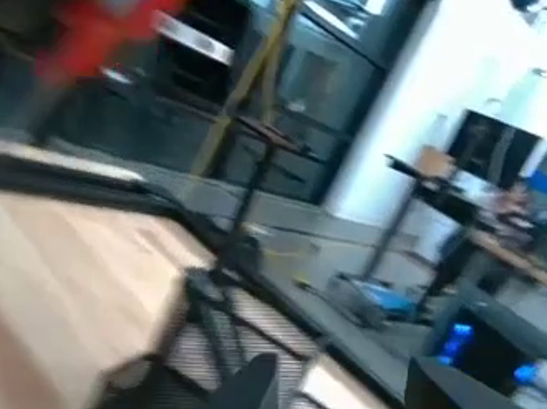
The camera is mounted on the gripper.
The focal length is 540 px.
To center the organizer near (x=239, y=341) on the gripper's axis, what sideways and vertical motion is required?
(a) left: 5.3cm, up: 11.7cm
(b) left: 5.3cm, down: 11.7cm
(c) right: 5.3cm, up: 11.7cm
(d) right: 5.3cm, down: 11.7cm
b
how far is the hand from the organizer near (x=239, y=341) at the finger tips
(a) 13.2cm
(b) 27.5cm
b
